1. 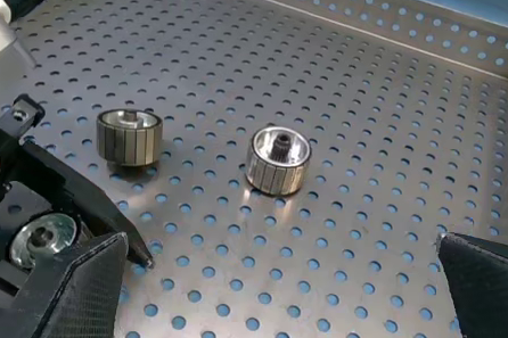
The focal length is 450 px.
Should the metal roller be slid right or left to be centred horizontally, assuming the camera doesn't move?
right
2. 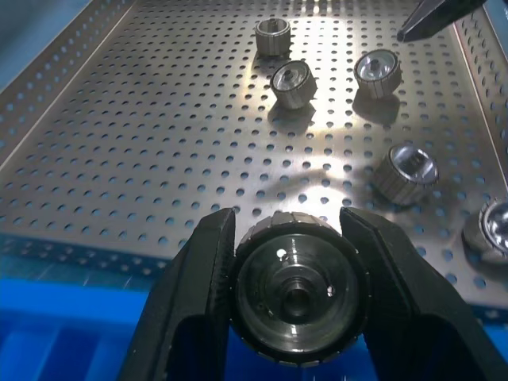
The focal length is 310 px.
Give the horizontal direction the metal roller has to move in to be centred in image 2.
left
